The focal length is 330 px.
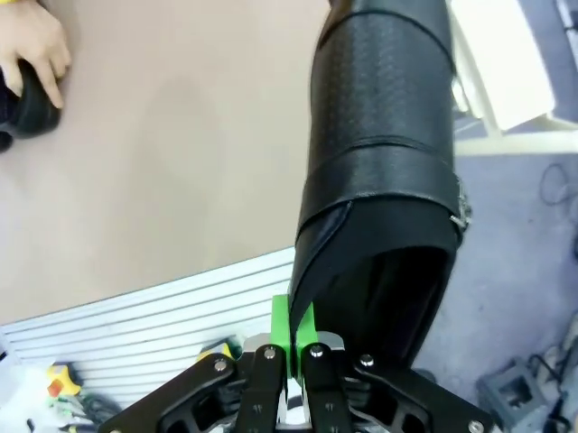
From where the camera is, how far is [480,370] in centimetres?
158.7

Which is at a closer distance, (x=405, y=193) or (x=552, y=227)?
(x=405, y=193)

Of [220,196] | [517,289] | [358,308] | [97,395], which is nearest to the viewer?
[358,308]

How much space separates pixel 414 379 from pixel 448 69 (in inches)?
4.73

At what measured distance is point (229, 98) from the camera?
37.6 cm

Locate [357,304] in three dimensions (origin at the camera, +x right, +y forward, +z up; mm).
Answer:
(33, 150, -38)

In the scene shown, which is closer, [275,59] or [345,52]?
[345,52]

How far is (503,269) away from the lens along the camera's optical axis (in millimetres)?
1396

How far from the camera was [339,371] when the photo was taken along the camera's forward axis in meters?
0.099

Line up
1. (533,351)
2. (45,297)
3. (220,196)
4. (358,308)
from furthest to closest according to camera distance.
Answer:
1. (533,351)
2. (45,297)
3. (220,196)
4. (358,308)

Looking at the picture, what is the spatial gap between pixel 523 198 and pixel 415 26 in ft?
5.273

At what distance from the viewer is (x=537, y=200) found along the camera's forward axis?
129.6 centimetres

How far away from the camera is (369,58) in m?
0.113

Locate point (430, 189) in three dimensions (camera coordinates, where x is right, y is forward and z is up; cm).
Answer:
(4.7, 10.0, 1.1)

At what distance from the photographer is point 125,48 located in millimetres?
353

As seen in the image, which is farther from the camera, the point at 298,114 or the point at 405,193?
the point at 298,114

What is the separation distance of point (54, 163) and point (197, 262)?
26.9 centimetres

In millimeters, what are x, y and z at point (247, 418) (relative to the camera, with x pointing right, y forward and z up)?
(-11, 76, -51)

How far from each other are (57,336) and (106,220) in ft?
1.669

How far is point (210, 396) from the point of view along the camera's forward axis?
0.092 m

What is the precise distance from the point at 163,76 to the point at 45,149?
0.731 feet

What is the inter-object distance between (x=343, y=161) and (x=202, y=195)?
328 millimetres

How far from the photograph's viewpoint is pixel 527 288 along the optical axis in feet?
4.693
